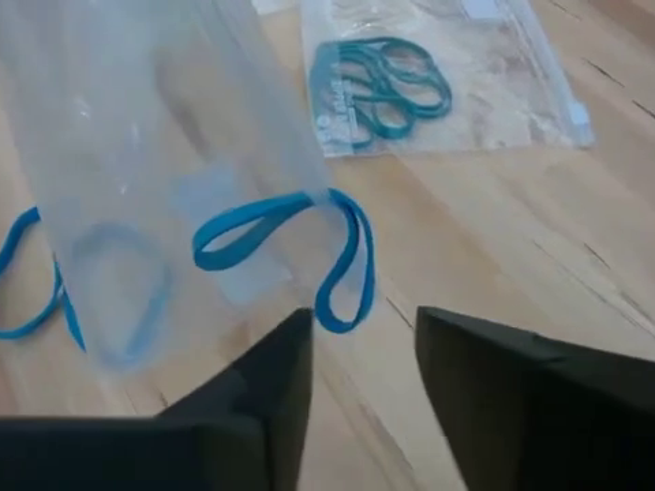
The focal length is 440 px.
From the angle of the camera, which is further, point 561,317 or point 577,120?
point 577,120

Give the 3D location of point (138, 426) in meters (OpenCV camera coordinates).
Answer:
(-0.016, 0.015, 0.037)

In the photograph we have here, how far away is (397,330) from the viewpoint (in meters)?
0.194

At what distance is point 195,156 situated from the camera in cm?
23.6

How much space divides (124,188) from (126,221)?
0.79 inches

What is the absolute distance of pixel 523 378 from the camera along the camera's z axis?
0.204ft

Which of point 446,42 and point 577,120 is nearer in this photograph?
point 577,120

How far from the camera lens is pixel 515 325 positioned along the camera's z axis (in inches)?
7.68

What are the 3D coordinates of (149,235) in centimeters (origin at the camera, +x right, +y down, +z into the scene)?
(-8.7, -0.5, 21.4)

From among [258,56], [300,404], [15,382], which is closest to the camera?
[300,404]

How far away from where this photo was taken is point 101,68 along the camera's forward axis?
0.870 feet

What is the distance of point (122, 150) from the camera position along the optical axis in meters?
0.237

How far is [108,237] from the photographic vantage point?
0.213 m

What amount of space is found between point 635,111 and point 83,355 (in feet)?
1.038

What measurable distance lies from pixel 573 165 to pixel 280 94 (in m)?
0.167

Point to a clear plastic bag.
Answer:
[143,150]

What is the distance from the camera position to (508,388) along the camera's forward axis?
64 millimetres

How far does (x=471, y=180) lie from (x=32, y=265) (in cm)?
22.0

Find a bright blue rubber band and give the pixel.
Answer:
(341, 259)
